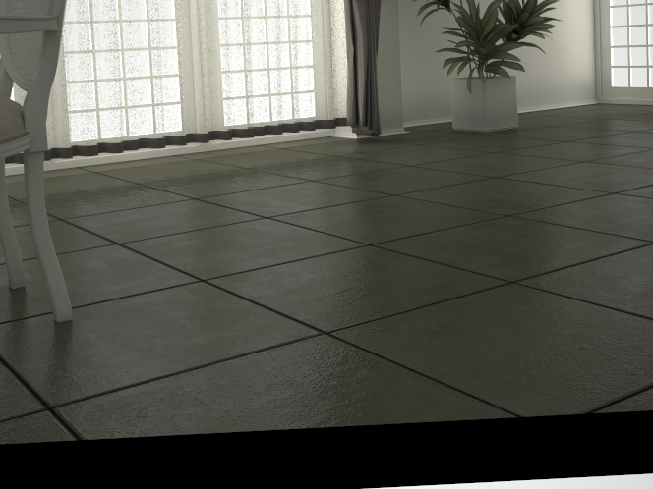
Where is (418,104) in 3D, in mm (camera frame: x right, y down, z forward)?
(683, -1031, 6381)

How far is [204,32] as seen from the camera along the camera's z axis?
484cm

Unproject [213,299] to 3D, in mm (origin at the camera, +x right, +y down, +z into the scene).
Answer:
(-286, 139, 2240)

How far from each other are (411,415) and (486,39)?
449 cm

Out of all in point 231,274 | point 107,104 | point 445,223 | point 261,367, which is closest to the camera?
point 261,367

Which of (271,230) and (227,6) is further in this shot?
(227,6)

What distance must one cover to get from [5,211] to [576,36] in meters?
6.02

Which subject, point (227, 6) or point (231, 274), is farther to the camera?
point (227, 6)

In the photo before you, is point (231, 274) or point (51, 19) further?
point (231, 274)

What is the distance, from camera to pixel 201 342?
1.93m

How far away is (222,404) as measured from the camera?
1.61 metres

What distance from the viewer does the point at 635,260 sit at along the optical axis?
2.44m

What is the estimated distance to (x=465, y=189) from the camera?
3.66 metres

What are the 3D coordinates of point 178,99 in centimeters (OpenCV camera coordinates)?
(-84, -81, 482)

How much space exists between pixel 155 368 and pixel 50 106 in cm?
335

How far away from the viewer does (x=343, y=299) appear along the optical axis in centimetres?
219

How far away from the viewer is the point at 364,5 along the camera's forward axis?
5.19 m

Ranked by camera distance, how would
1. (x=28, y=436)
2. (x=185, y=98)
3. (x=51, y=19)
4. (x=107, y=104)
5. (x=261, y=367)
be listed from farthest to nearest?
(x=185, y=98) > (x=107, y=104) > (x=51, y=19) > (x=261, y=367) > (x=28, y=436)

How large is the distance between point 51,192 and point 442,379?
112 inches

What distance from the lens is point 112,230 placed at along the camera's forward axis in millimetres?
3140

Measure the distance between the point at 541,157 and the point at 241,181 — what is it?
60.8 inches

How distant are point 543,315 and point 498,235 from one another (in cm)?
82

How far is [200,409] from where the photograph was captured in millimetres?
1586
